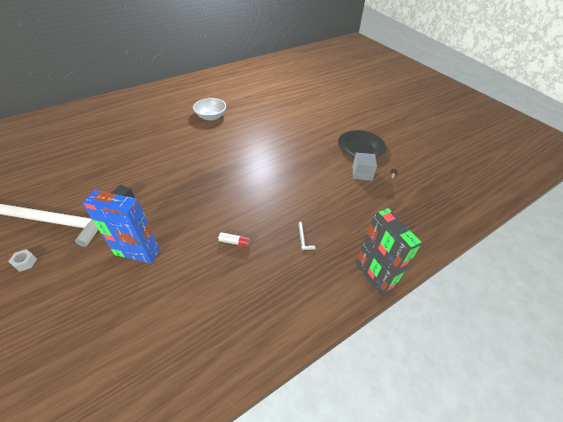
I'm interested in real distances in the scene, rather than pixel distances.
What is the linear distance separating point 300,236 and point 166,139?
553mm

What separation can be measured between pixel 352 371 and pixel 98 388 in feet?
2.834

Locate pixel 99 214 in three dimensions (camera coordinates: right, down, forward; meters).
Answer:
(-0.342, 0.006, 0.605)

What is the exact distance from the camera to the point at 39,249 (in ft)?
2.372

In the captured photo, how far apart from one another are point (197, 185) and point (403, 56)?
1183 millimetres

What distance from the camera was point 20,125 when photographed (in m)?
1.033

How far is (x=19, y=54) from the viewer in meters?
0.980

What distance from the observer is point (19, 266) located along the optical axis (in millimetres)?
675

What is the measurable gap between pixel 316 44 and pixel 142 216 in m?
1.297

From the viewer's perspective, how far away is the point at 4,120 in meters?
1.050

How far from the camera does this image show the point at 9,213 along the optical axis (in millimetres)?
765

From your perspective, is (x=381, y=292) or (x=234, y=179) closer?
(x=381, y=292)

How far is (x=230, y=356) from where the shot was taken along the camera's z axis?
0.583 metres

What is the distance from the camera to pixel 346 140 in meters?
1.017

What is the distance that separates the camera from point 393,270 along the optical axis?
60.0 cm

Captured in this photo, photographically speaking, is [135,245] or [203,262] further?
[203,262]

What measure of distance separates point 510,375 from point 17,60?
1.945 meters

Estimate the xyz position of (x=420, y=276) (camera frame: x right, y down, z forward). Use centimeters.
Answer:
(30.6, 14.4, 70.7)

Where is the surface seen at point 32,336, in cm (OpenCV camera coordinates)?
(-46.1, 23.2, 59.6)

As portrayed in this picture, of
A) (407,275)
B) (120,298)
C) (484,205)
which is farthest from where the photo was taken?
(484,205)

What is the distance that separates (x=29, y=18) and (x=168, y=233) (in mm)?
794

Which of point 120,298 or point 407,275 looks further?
point 407,275

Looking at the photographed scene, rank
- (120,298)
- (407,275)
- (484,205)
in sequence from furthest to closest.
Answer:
1. (484,205)
2. (407,275)
3. (120,298)
